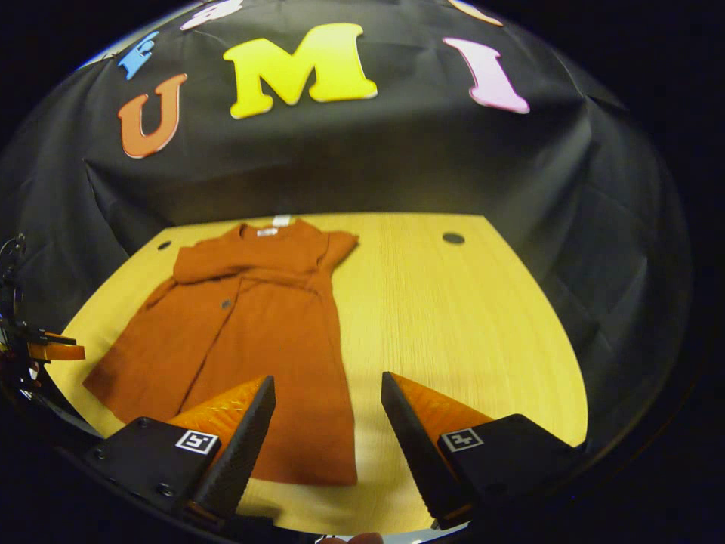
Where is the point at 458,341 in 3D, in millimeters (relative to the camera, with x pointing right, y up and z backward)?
(137, -107, -308)

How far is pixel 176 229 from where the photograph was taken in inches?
26.46

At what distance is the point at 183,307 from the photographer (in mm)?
345

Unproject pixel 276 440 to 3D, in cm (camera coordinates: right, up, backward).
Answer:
(-8.4, -20.5, -18.7)

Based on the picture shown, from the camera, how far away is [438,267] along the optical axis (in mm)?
458

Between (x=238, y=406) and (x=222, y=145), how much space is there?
64.4cm

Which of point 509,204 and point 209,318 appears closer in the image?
point 209,318

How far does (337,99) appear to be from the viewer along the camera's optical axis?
401 millimetres

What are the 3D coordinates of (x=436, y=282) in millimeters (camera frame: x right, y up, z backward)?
(132, -21, -417)

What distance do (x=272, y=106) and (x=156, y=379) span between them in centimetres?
64.7

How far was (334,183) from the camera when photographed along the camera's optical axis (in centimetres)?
57.6

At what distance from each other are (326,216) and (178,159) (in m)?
0.487

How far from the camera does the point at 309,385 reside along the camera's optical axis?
0.828 feet

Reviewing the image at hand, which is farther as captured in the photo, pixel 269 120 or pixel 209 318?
pixel 269 120

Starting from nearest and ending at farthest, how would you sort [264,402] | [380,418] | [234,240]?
[264,402] < [380,418] < [234,240]

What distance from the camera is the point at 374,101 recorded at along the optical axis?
40.7cm

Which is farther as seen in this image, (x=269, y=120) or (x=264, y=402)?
(x=269, y=120)

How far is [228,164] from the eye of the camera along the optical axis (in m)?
0.501

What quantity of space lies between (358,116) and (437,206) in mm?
342

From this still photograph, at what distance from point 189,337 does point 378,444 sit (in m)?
0.318

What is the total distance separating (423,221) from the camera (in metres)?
0.627

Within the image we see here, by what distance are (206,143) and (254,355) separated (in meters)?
0.596

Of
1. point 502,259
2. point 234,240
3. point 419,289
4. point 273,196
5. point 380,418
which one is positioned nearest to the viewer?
point 380,418
